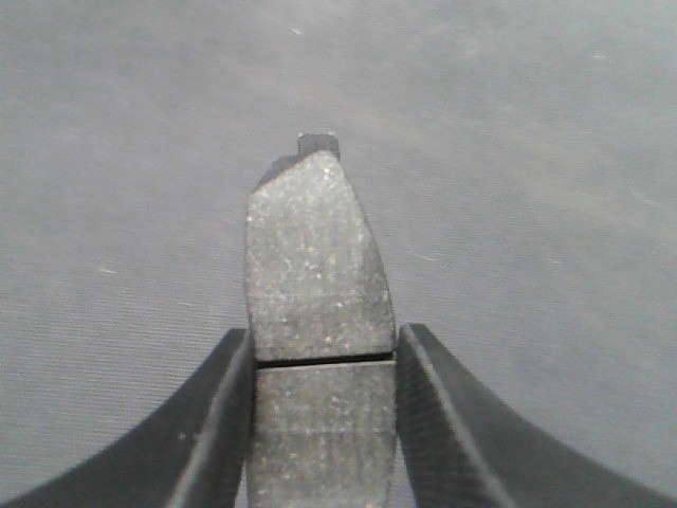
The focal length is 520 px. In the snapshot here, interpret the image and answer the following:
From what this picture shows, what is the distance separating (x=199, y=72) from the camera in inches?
17.08

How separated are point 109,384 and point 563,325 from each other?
0.960 ft

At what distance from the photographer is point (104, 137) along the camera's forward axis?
393 millimetres

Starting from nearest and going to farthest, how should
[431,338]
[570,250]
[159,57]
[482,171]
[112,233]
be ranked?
[431,338], [112,233], [570,250], [482,171], [159,57]

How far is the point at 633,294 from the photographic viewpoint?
372 millimetres

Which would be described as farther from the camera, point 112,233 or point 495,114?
point 495,114

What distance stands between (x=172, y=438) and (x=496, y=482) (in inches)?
1.69

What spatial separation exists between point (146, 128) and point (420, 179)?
0.213m

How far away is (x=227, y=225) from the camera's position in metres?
0.369

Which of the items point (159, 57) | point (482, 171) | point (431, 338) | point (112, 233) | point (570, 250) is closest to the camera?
point (431, 338)

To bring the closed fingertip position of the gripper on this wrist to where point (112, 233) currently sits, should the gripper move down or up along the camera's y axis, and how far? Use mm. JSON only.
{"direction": "up", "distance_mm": 28}

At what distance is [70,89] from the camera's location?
0.412 meters

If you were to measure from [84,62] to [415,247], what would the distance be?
302 mm

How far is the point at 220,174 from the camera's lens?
388 mm

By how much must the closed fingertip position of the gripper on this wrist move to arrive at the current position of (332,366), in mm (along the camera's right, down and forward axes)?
(1, 1, 1)

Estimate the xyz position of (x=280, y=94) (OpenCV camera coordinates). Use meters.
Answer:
(-0.037, -0.111, 0.430)

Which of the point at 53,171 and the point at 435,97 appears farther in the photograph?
the point at 435,97

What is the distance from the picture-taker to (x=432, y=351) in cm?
10.3

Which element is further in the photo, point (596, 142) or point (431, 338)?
point (596, 142)

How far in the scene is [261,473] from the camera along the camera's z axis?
0.118 meters

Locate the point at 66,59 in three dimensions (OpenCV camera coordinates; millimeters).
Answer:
(-209, -137, 425)

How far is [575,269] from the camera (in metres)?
0.377

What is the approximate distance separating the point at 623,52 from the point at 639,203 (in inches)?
6.66

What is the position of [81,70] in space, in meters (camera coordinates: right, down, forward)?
(-0.195, -0.128, 0.422)

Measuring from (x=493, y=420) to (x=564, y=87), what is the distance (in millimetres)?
452

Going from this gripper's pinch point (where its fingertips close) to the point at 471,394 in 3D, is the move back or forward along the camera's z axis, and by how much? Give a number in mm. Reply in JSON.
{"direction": "back", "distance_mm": 33}

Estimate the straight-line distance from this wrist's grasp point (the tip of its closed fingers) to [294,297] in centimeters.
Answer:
1.6
